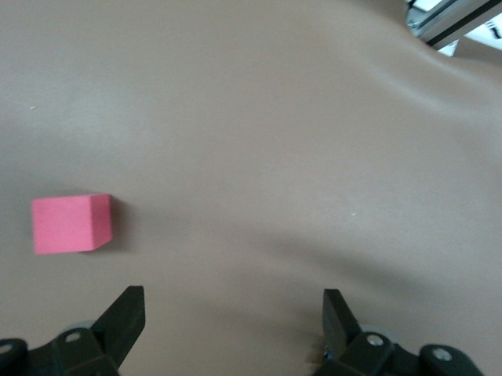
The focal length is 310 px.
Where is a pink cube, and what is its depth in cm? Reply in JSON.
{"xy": [70, 223], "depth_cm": 32.1}
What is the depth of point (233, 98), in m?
0.393
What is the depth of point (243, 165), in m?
0.398
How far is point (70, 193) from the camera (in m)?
0.376
